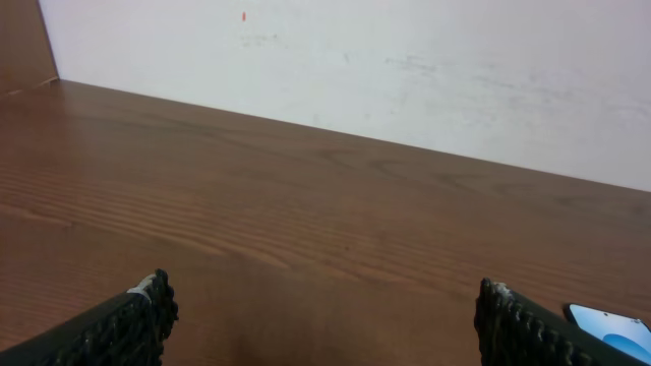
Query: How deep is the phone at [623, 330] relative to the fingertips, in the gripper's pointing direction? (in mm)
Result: Around 145 mm.
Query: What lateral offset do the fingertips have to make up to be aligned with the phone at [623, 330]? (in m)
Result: 0.277 m right.
